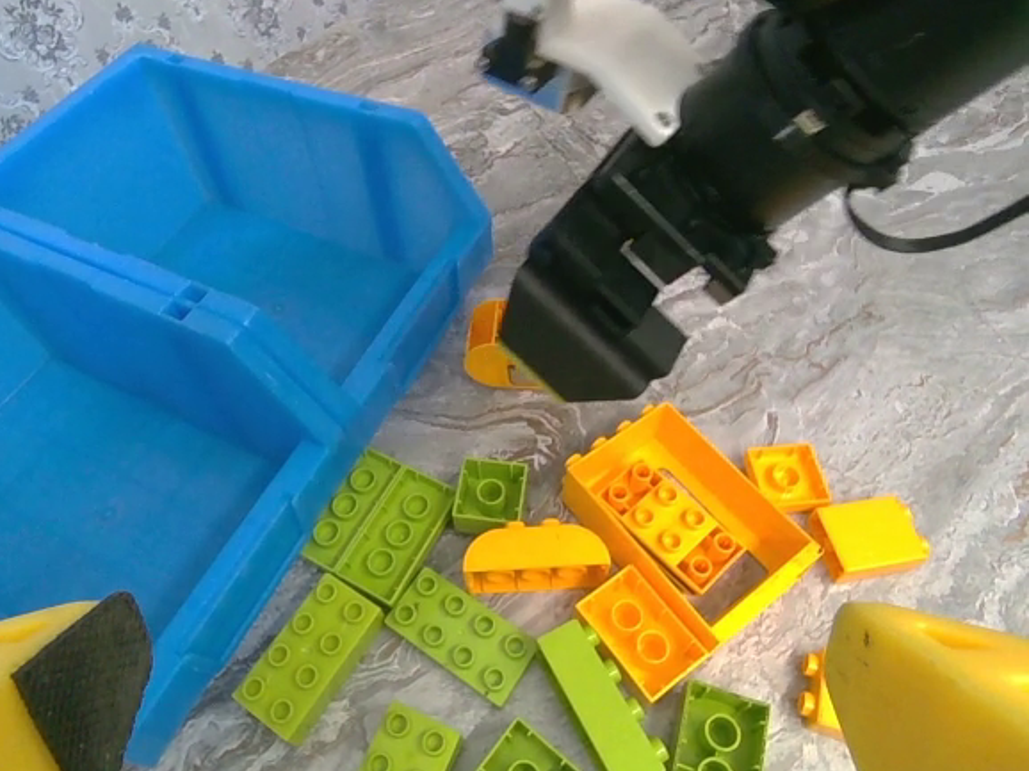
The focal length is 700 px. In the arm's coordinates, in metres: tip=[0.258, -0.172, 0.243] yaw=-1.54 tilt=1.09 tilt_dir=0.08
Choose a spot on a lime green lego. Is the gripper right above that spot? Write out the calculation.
Lime green lego: pixel (413, 752)
Spot straight below the gripper: below the picture
Error right in the picture ≈ -0.046 m
Error up in the picture ≈ 0.018 m
Picture right, in the arm's axes = (cos(yaw), sin(yaw)) = (cos(-1.54), sin(-1.54)) = (0.031, -1.000)
Picture up, in the arm's axes = (-sin(yaw), cos(yaw)) = (1.000, 0.031)
Move = error right × picture right + error up × picture up = -0.046 × (0.031, -1.000) + 0.018 × (1.000, 0.031) = (0.017, 0.047) m
New position = tip + move = (0.258, -0.172) + (0.017, 0.047) = (0.275, -0.125) m
Distance to move = √(0.017² + 0.047²) = 0.050 m
Lined up (within 0.02 m)? 0.050 ≥ 0.02, so no
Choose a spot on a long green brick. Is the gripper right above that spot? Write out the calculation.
Long green brick: pixel (721, 734)
Spot straight below the gripper: below the picture
Error right in the picture ≈ 0.075 m
Error up in the picture ≈ 0.024 m
Picture right, in the arm's axes = (cos(yaw), sin(yaw)) = (cos(-1.54), sin(-1.54)) = (0.031, -1.000)
Picture up, in the arm's axes = (-sin(yaw), cos(yaw)) = (1.000, 0.031)
Move = error right × picture right + error up × picture up = 0.075 × (0.031, -1.000) + 0.024 × (1.000, 0.031) = (0.026, -0.074) m
New position = tip + move = (0.258, -0.172) + (0.026, -0.074) = (0.284, -0.246) m
Distance to move = √(0.026² + (-0.074)²) = 0.078 m
Lined up (within 0.02 m)? 0.078 ≥ 0.02, so no
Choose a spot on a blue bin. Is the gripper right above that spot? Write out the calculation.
Blue bin: pixel (168, 308)
Spot straight below the gripper: below the picture
Error right in the picture ≈ -0.141 m
Error up in the picture ≈ 0.171 m
Picture right, in the arm's axes = (cos(yaw), sin(yaw)) = (cos(-1.54), sin(-1.54)) = (0.031, -1.000)
Picture up, in the arm's axes = (-sin(yaw), cos(yaw)) = (1.000, 0.031)
Move = error right × picture right + error up × picture up = -0.141 × (0.031, -1.000) + 0.171 × (1.000, 0.031) = (0.167, 0.146) m
New position = tip + move = (0.258, -0.172) + (0.167, 0.146) = (0.425, -0.026) m
Distance to move = √(0.167² + 0.146²) = 0.222 m
Lined up (within 0.02 m)? 0.222 ≥ 0.02, so no
